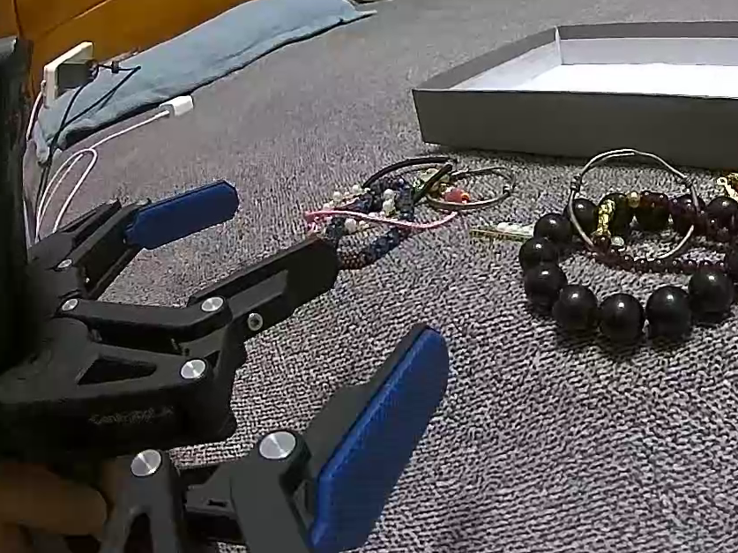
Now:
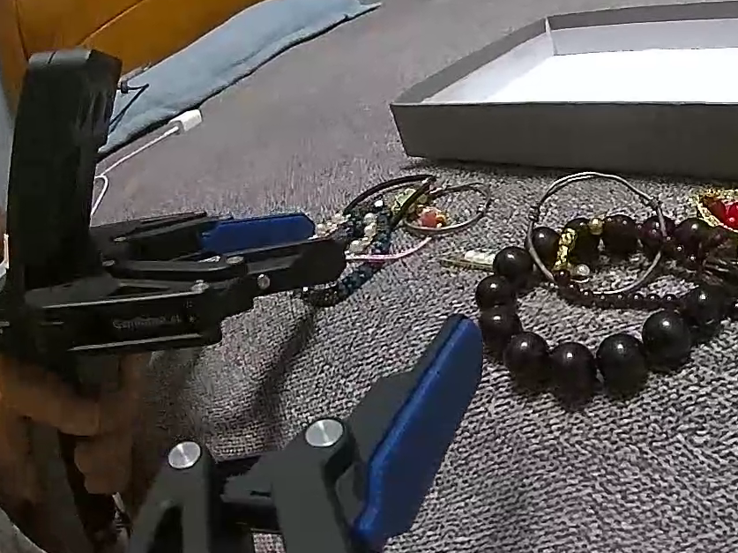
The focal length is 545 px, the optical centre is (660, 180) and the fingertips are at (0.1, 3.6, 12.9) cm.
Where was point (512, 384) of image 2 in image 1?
[558, 338]
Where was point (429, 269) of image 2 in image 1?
[461, 238]
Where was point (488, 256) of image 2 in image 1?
[521, 227]
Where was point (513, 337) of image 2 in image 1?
[563, 290]
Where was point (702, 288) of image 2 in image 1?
out of view
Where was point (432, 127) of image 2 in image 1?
[454, 114]
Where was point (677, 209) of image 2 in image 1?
[707, 189]
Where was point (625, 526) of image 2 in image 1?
[677, 468]
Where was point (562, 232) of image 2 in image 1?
[602, 203]
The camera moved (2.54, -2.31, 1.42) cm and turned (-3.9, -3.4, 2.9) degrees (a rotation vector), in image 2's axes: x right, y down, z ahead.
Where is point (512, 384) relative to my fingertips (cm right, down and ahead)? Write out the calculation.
In image 1: (558, 338)
Lens distortion: too large to triangulate
Depth by eye ~ 15.6 cm
Right of the camera ~ -4.6 cm
Down from the camera ~ 6.3 cm
From the fingertips = (right, down, depth) - fingertips = (-4.6, 6.3, 15.6) - (0.1, 3.6, 12.9) = (-4.7, 2.7, 2.7) cm
Between the fingers? no
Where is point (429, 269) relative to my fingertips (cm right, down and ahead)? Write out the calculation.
In image 1: (461, 238)
Lens distortion: too large to triangulate
Depth by eye ~ 20.7 cm
Right of the camera ~ -9.4 cm
Down from the camera ~ 3.7 cm
From the fingertips = (right, down, depth) - fingertips = (-9.4, 3.7, 20.7) - (0.1, 3.6, 12.9) = (-9.5, 0.1, 7.8) cm
Between the fingers? no
